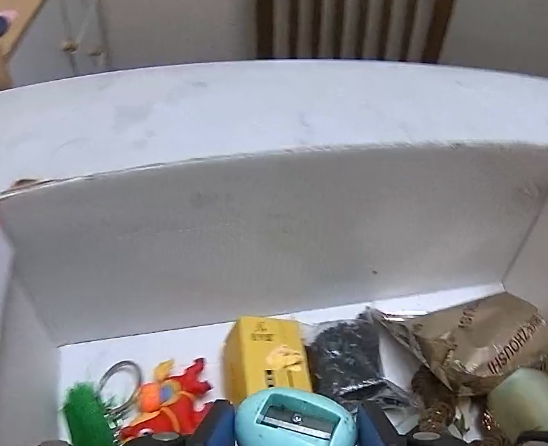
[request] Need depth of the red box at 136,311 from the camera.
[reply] red box not visible
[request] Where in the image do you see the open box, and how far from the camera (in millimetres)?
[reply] 274,227, 236 millimetres
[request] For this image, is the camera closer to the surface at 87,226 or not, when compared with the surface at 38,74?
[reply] yes
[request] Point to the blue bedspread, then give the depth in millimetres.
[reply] not found
